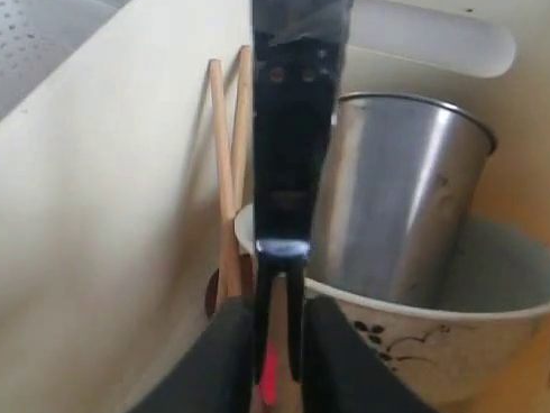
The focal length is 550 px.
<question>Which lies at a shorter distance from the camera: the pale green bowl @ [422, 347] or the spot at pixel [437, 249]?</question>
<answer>the pale green bowl @ [422, 347]</answer>
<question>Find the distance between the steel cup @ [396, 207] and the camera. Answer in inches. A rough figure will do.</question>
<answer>8in</answer>
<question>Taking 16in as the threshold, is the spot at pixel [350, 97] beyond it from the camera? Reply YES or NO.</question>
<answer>NO</answer>
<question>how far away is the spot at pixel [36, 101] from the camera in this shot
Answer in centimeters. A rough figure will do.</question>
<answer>16cm</answer>
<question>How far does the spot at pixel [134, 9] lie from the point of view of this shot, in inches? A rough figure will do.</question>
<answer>7in</answer>
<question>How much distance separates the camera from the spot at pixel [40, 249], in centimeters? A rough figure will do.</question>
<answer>18cm</answer>
